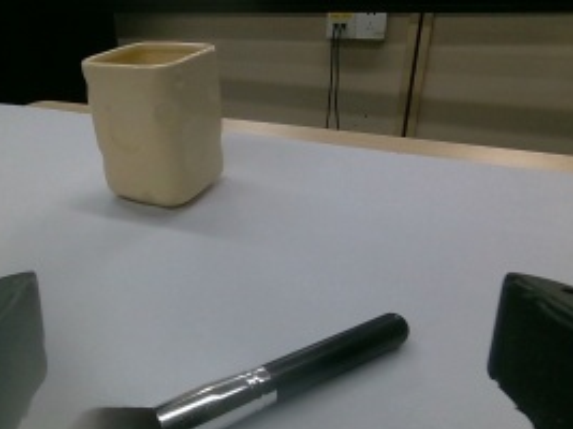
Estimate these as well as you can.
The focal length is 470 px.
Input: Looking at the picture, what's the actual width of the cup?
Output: It measures about 94 millimetres.
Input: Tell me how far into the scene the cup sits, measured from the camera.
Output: 307 millimetres.
